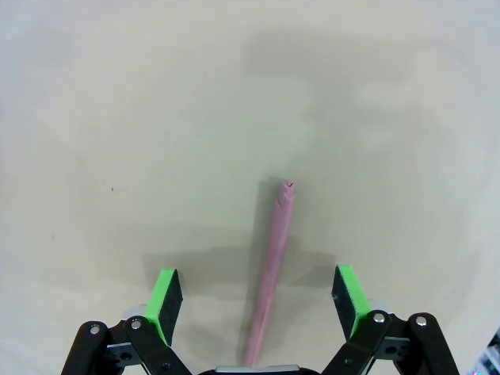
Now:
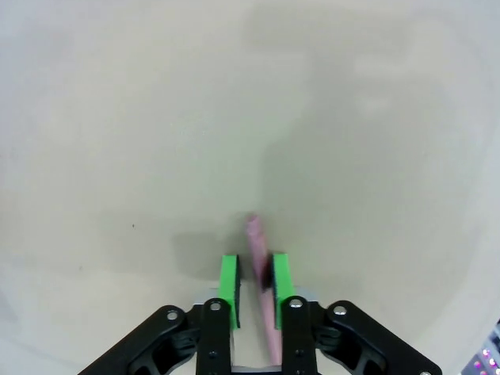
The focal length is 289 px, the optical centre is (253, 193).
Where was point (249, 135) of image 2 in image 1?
[243, 95]
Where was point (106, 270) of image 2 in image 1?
[80, 243]
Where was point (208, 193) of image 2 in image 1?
[195, 157]
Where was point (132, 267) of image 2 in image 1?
[108, 240]
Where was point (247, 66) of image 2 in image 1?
[246, 26]
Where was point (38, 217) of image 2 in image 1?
[17, 180]
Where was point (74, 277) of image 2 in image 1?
[47, 250]
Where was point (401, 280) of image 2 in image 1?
[400, 273]
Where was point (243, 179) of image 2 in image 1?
[234, 143]
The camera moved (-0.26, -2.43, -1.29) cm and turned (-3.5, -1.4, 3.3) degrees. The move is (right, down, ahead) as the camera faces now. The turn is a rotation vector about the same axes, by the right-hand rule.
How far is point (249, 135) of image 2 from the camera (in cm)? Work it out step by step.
Match in image 1: (243, 95)
Lens distortion: small
Without the rotation = (243, 95) rotated by (3.5, 1.4, -3.3) degrees = (244, 76)
Disparity in y = 76 - 135 = -59 px
Pixels from centre = 76 - 193 = -117 px
Depth = (focal length * move down - pixels from centre * move ahead) / disparity = (289 * (-2.43) - (-117) * (-1.29)) / (-59) = (-702.27 - 150.93) / (-59) = -853.2 / (-59) = 14.5 cm
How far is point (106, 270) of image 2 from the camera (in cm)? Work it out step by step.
Match in image 1: (80, 243)
Lens distortion: too large to triangulate
Depth by eye: about 16.8 cm
